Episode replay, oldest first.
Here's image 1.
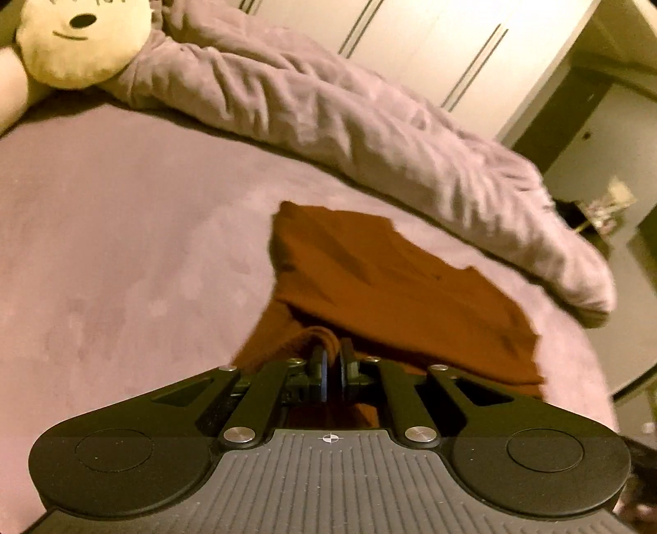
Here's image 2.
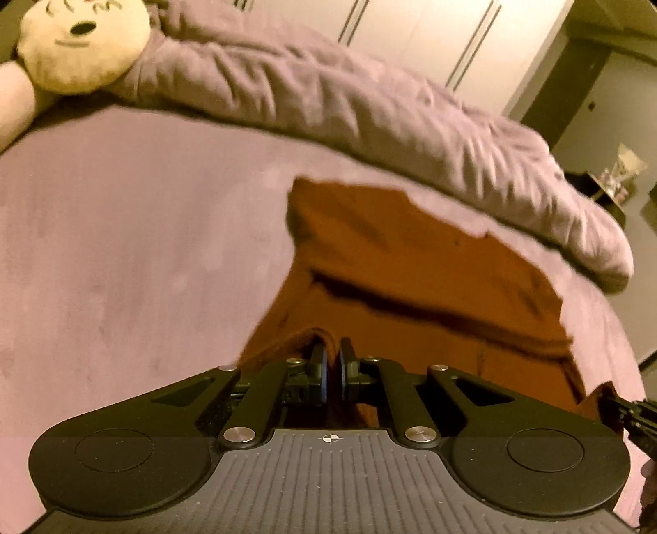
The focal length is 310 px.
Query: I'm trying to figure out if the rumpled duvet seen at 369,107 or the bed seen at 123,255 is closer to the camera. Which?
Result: The bed is closest.
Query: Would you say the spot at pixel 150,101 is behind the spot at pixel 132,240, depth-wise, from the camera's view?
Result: Yes
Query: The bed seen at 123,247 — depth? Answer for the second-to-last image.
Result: The depth is 9.7 inches.
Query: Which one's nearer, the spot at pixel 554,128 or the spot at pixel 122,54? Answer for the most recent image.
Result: The spot at pixel 122,54.
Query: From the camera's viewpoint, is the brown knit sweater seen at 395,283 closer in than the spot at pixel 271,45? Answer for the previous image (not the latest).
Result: Yes
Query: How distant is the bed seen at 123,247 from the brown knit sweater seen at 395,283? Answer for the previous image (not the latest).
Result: I'd say 12.2 inches.
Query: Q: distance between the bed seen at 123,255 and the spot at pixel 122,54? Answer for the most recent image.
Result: approx 14.9 inches
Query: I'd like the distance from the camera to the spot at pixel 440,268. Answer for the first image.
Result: 17.8 inches, roughly.
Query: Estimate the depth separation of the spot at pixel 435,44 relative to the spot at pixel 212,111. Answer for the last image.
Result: 43.5 inches behind.
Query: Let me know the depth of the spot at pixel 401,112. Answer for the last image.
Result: 18.6 inches or so.
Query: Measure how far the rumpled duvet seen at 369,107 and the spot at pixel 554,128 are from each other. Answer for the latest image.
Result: Roughly 131.9 inches.
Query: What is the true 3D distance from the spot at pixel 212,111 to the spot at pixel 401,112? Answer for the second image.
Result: It comes to 12.8 inches.
